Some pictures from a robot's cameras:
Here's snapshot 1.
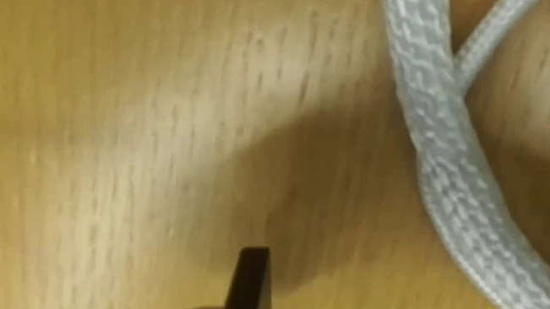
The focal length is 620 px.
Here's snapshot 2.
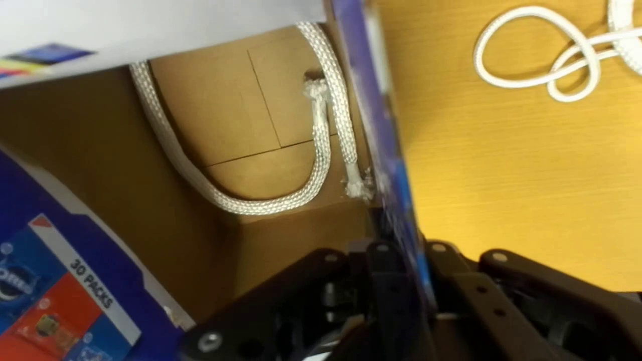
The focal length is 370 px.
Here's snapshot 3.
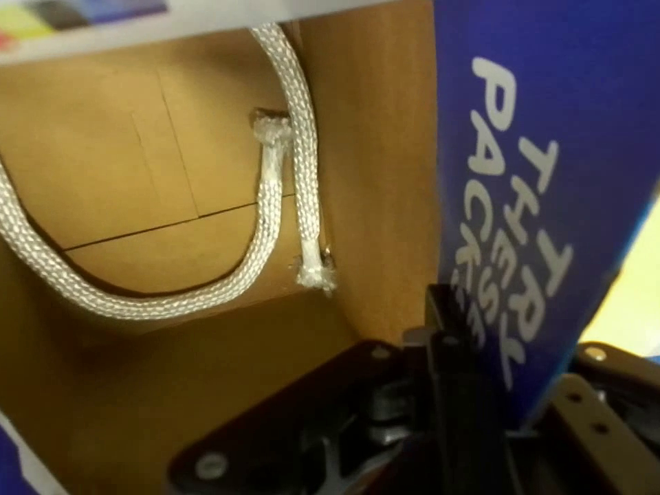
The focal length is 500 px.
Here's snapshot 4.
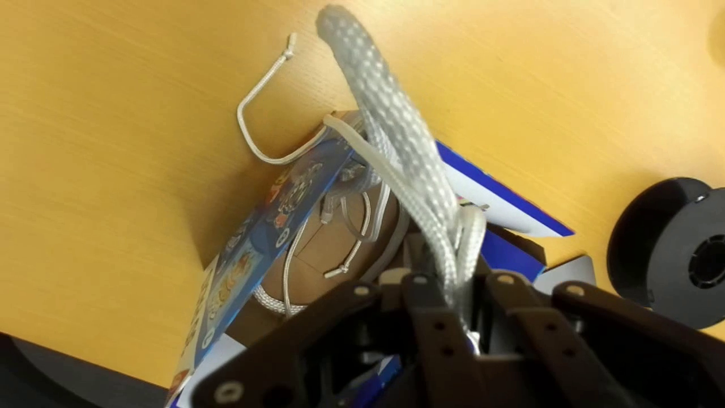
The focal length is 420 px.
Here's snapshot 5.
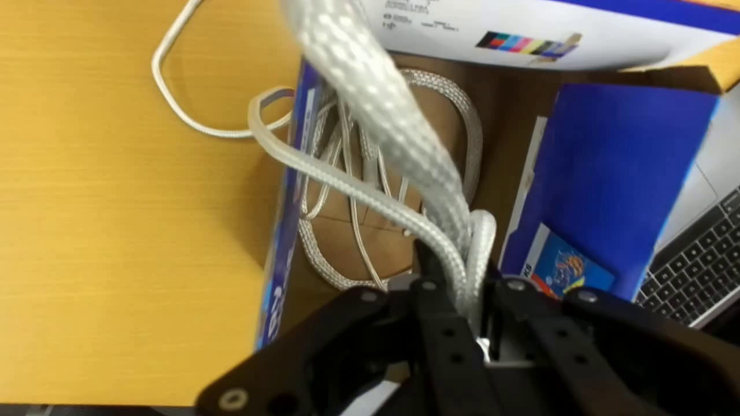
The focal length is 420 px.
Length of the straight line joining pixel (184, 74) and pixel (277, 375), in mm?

~328 millimeters

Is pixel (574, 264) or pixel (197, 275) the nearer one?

Pixel (574, 264)

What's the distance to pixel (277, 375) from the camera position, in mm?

~90 millimeters

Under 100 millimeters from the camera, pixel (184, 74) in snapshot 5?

No

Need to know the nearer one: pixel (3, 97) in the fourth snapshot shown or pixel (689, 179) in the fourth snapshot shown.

Pixel (3, 97) in the fourth snapshot shown

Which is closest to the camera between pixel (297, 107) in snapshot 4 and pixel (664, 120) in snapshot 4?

Pixel (297, 107) in snapshot 4

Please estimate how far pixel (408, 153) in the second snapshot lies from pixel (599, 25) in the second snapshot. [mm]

~163 millimeters

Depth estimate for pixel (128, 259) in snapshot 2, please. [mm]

~197 millimeters

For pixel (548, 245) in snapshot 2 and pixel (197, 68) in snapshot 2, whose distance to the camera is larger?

Pixel (548, 245) in snapshot 2

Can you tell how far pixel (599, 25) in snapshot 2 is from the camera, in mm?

~264 millimeters

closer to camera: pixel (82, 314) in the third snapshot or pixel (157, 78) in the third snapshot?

Pixel (157, 78) in the third snapshot

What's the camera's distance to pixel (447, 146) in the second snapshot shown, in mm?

~325 millimeters

